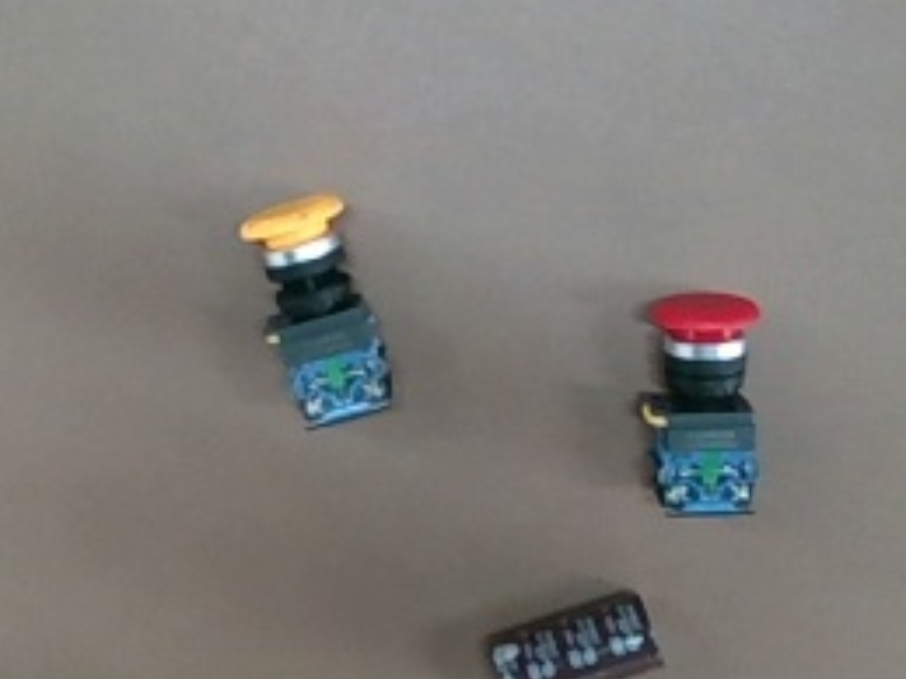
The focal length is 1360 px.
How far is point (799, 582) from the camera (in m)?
0.528
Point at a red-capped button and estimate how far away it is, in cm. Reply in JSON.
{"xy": [701, 316], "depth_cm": 48.7}
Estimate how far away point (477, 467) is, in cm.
52.6
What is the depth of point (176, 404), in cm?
52.8
